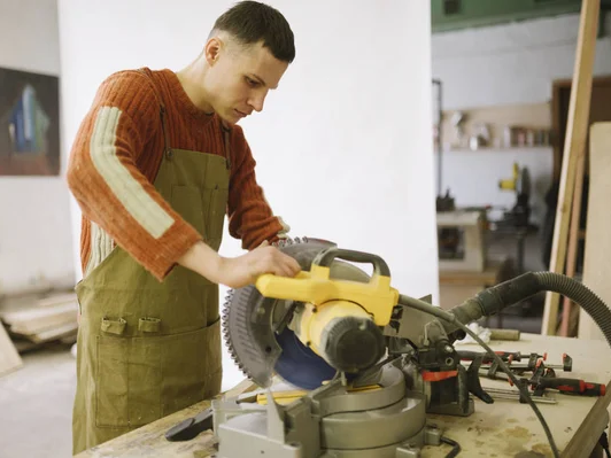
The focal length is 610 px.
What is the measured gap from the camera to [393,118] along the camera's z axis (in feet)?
8.44

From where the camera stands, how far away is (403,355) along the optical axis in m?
1.12

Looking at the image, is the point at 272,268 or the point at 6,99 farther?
the point at 6,99

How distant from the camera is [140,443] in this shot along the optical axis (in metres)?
1.09

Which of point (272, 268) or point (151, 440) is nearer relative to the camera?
point (272, 268)

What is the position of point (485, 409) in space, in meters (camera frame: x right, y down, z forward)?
(0.36, 0.36, 1.20)

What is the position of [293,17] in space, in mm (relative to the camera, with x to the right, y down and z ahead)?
(-56, -975, 2792)

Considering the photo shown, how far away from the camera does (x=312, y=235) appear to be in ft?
9.34

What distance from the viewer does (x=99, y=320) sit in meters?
1.32

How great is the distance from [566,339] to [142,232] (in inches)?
52.1

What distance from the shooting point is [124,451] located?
1.05m

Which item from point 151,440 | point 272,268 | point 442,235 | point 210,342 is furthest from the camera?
point 442,235

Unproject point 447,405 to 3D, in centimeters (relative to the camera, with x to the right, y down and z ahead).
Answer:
(27, 34, 115)

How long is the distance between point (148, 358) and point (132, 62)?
2347 mm

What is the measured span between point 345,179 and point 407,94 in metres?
0.47

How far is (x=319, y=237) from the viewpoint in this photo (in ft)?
9.29

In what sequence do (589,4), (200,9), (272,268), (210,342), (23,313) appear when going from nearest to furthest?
(272,268) < (210,342) < (589,4) < (200,9) < (23,313)

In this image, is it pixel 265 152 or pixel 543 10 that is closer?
pixel 265 152

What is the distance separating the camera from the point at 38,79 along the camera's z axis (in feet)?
15.4

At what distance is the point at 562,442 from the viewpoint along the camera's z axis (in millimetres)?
1042

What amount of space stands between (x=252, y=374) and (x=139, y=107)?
567 mm

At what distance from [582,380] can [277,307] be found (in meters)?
0.74

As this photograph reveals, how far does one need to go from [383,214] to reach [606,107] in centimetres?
416
